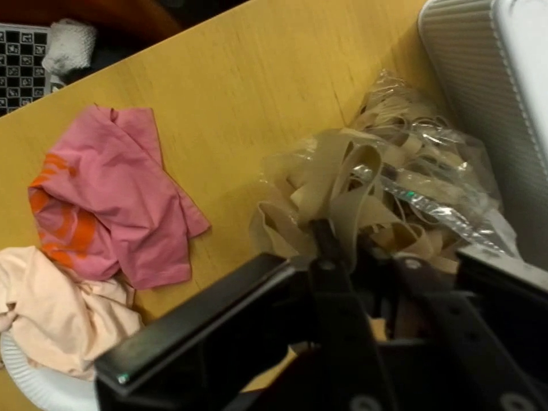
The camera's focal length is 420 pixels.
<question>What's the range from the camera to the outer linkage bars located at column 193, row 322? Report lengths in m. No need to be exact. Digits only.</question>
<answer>0.10</answer>
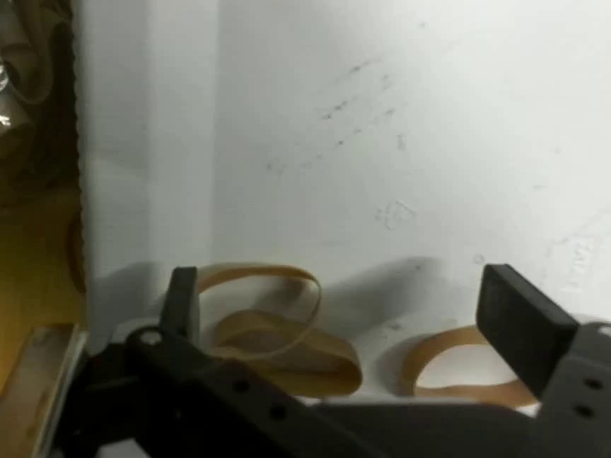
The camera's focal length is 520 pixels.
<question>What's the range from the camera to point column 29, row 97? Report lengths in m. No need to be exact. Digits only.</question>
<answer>0.19</answer>
